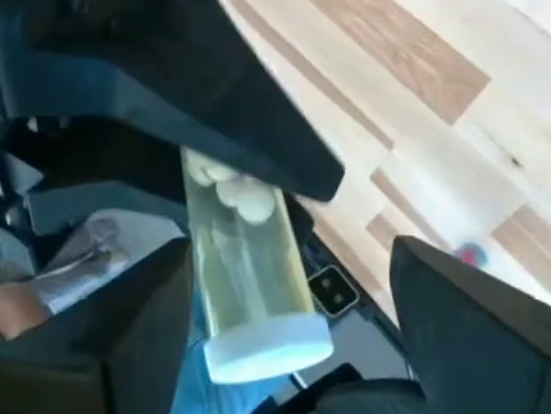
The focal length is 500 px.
Give the two-axis move, ignoring depth, that centers the gripper on the white cap. [cm] A rough figure will do. Spell it out.
Answer:
Zero centimetres to the left; one centimetre down.
